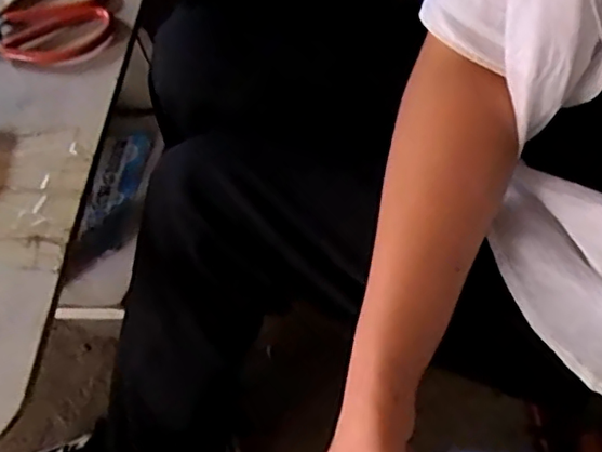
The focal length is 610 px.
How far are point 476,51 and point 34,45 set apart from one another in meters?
0.398

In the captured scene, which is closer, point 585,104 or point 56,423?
point 585,104

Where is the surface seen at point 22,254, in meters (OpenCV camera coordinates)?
(-0.197, 0.018, 0.459)

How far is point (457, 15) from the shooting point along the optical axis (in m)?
0.331

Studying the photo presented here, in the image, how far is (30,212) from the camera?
0.471 meters

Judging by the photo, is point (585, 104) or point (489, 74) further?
point (585, 104)

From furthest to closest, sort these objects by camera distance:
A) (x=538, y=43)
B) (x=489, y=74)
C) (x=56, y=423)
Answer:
(x=56, y=423)
(x=489, y=74)
(x=538, y=43)

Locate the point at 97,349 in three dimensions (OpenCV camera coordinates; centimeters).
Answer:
(-27.0, 16.1, 87.5)

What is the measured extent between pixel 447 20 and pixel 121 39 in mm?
325

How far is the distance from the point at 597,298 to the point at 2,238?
1.343 feet

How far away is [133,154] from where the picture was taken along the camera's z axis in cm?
88.7

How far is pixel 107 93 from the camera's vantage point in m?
0.516

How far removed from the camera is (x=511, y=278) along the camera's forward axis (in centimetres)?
40.5

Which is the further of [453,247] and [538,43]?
[453,247]

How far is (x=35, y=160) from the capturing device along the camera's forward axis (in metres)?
0.493

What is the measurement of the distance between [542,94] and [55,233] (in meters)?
0.348

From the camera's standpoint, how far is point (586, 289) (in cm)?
37.7

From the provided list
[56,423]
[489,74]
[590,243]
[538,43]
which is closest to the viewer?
[538,43]

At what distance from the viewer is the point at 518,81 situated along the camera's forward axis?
1.068 ft

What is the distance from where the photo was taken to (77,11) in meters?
0.554

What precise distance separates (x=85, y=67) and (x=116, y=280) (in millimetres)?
335

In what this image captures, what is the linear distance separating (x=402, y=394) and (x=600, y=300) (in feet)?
0.444

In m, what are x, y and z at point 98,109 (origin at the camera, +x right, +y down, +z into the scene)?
(-0.166, -0.098, 0.511)
